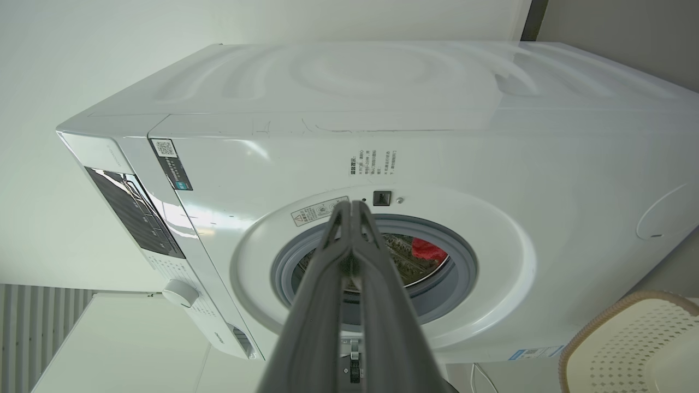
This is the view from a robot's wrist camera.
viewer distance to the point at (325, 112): 30.4 centimeters
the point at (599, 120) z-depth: 27.9 centimeters
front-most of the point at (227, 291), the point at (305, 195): the point at (305, 195)
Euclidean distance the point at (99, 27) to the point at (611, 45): 124.9 centimeters
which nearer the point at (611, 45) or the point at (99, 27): the point at (611, 45)
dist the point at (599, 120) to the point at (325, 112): 29.8 centimeters
